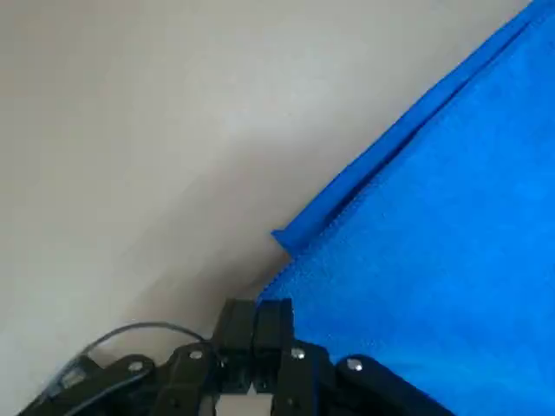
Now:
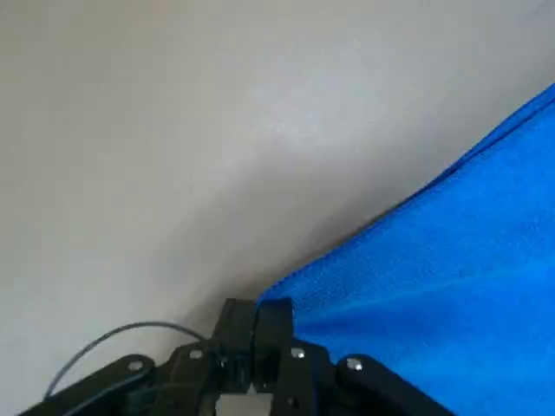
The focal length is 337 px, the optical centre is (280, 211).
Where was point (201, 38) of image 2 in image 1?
[130, 24]
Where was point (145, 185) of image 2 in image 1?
[86, 172]
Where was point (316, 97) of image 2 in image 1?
[246, 80]
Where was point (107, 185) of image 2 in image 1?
[48, 173]
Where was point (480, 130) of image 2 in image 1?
[399, 107]
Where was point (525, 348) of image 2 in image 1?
[442, 302]
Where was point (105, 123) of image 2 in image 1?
[40, 112]
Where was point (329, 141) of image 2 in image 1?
[261, 122]
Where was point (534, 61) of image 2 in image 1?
[443, 42]
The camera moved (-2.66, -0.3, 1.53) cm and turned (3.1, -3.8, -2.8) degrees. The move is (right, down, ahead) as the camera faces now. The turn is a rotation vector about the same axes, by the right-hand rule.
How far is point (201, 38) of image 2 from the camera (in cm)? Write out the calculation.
Same point in image 1: (130, 24)
Lens distortion: small
Corrected for the turn = (130, 24) rotated by (-3.1, 3.8, 2.8) degrees = (168, 45)
Shift in x = 168 - 201 = -33 px
Pixels from centre = 168 - 280 = -112 px
Depth = (focal length · move right - pixels from centre · move ahead) / shift = (337 · (-2.66) - (-112) · 1.53) / (-33) = (-896.42 - (-171.36)) / (-33) = -725.06 / (-33) = 22.0 cm
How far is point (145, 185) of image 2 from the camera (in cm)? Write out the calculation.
Same point in image 1: (86, 172)
Lens distortion: small
Corrected for the turn = (86, 172) rotated by (-3.1, 3.8, 2.8) degrees = (117, 183)
Shift in x = 117 - 145 = -28 px
Pixels from centre = 117 - 280 = -163 px
Depth = (focal length · move right - pixels from centre · move ahead) / shift = (337 · (-2.66) - (-163) · 1.53) / (-28) = (-896.42 - (-249.39)) / (-28) = -647.03 / (-28) = 23.1 cm
